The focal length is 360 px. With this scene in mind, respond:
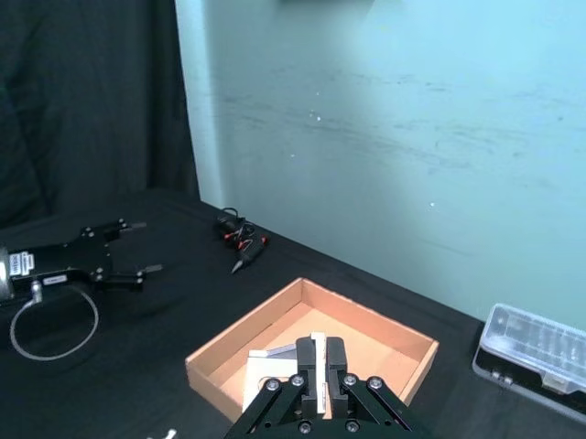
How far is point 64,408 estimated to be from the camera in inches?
14.48

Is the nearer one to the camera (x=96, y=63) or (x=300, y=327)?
(x=300, y=327)

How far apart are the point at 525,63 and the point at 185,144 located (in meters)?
0.87

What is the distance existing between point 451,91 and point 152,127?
74.7cm

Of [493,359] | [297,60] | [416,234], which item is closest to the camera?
[493,359]

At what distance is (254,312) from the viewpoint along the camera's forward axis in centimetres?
44.8

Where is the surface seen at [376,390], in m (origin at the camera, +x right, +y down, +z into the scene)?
(0.030, 0.060, 0.126)

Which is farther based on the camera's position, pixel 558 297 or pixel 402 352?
pixel 558 297

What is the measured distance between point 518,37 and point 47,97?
93.9cm

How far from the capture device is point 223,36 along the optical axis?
1.03 meters

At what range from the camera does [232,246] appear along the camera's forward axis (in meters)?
0.67

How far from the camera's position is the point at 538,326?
0.42 meters

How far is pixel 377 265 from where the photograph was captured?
3.082 ft

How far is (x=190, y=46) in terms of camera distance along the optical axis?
42.29 inches

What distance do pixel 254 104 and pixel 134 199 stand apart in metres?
0.43

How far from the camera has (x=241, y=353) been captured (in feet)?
1.44

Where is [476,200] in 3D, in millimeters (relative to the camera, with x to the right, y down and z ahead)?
(368, -39, 718)

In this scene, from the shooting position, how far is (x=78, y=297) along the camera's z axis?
525 mm

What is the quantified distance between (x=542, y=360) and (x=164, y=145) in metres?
0.99

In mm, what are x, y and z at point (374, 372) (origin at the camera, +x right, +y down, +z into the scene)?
(96, 177, 416)

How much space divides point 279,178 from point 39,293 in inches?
29.99

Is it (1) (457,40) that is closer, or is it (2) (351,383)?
(2) (351,383)

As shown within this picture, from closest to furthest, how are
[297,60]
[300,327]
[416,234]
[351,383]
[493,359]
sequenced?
[351,383]
[493,359]
[300,327]
[416,234]
[297,60]
